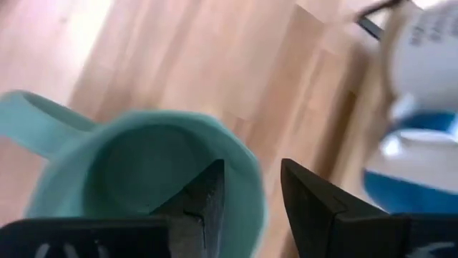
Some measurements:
For a straight-on approach to the handle near (40, 124), shift the end effector 8.3 centimeters to the left and 2.7 centimeters up.
The lateral offset of the teal mug from the gripper fingertips is 8.2 centimeters to the left.
In camera coordinates, the handle near (40, 124) has a depth of 8.6 centimeters.
